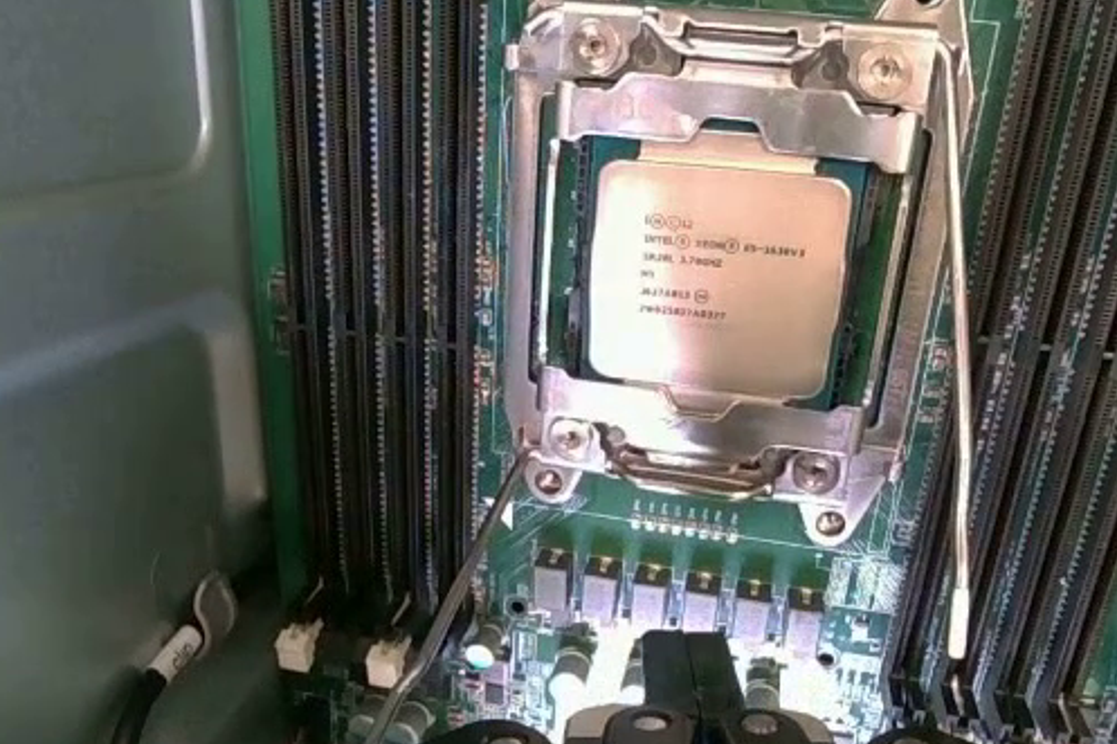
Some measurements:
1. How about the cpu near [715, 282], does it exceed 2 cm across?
yes
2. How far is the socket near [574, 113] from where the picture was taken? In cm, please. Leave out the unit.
14.7
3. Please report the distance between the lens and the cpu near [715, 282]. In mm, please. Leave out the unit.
153
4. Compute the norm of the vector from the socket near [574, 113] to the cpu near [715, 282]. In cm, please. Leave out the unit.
3.7
